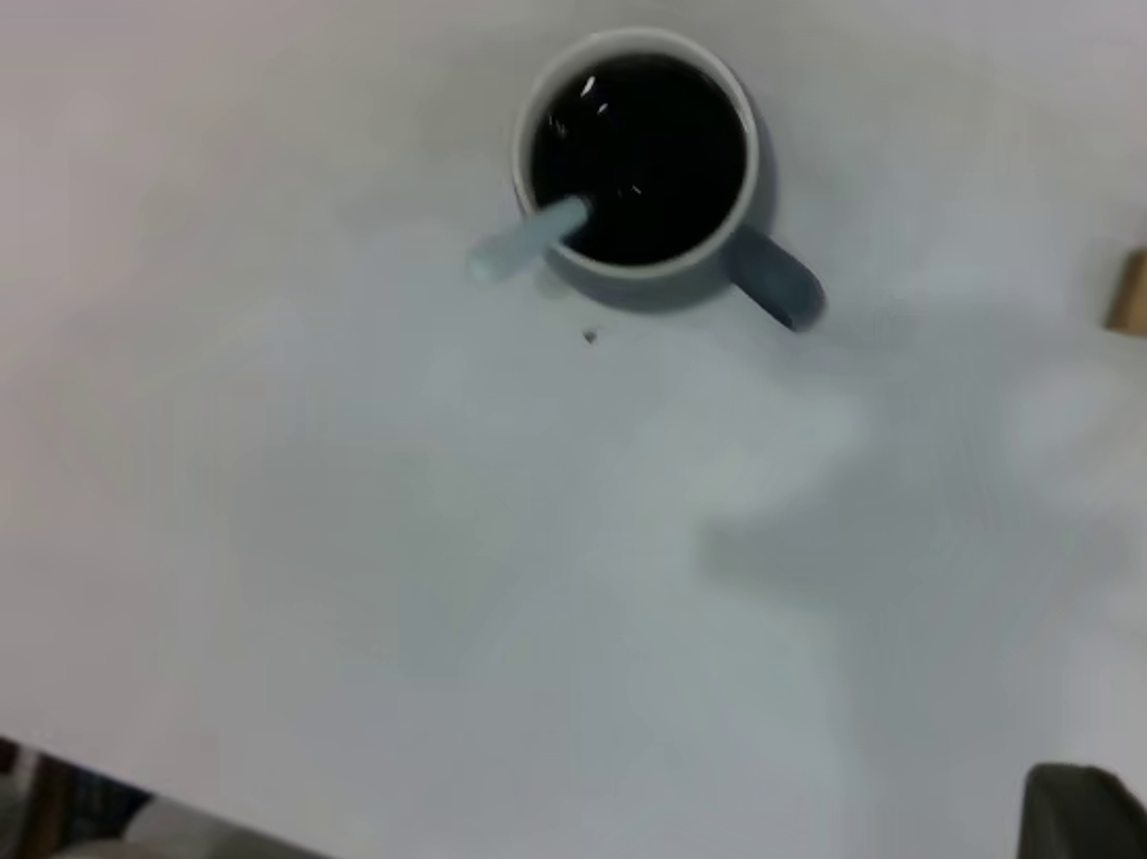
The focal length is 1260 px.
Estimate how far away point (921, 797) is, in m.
0.512
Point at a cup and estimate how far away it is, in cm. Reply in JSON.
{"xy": [774, 274], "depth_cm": 40.9}
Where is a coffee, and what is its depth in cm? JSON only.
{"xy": [644, 156], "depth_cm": 43.9}
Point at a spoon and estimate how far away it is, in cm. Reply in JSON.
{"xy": [523, 239], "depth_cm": 42.0}
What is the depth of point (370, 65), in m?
0.506
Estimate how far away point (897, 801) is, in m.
0.513
